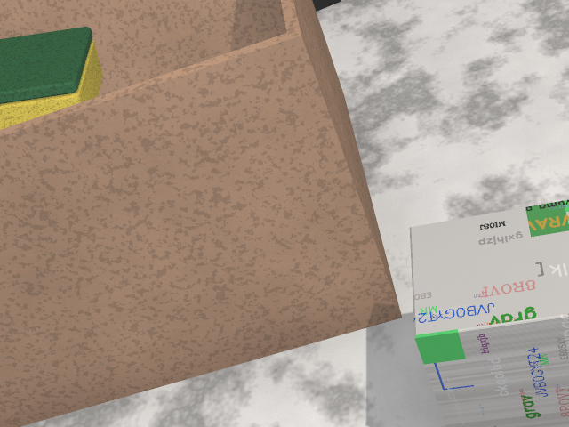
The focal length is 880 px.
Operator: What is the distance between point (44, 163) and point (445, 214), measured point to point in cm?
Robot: 22.4 cm
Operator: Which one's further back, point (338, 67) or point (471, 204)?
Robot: point (338, 67)
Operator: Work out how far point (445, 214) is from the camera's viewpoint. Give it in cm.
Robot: 47.8 cm
